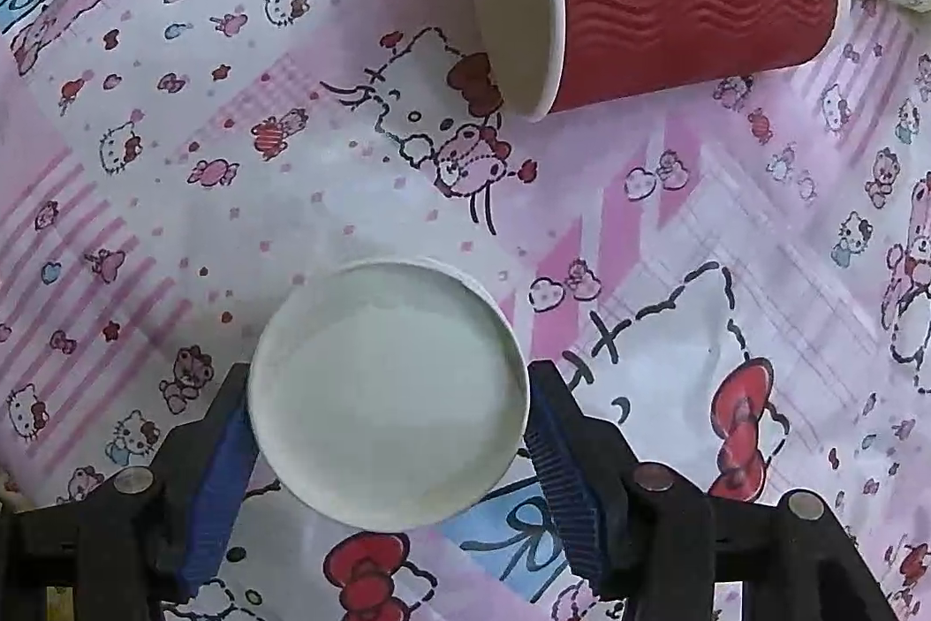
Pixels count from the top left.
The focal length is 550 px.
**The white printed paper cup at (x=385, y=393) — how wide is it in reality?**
Approx. 52 mm

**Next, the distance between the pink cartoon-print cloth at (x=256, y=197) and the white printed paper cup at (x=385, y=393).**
Approx. 104 mm

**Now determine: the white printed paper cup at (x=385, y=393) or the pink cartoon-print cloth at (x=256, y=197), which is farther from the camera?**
The pink cartoon-print cloth

